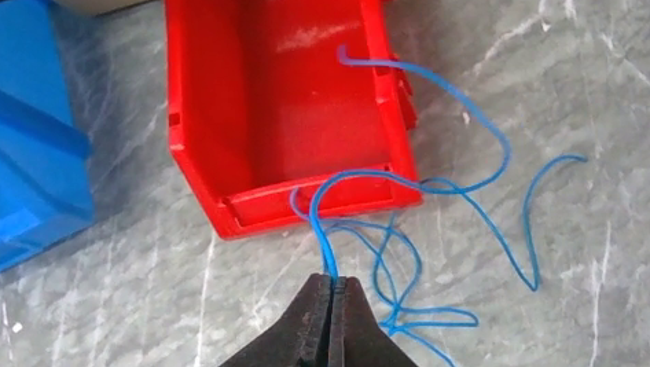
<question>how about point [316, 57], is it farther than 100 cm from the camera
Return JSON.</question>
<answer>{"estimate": false}</answer>
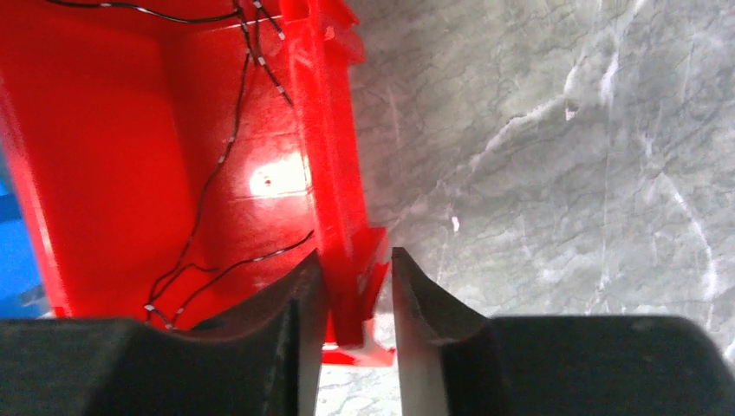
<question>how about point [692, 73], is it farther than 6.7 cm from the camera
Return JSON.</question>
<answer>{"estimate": true}</answer>
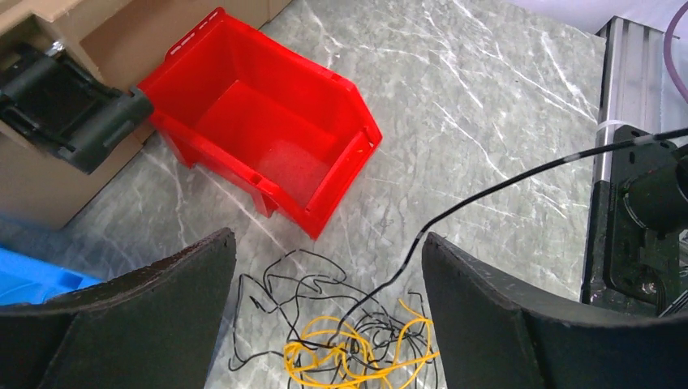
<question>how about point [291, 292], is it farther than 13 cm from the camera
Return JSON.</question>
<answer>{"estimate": true}</answer>
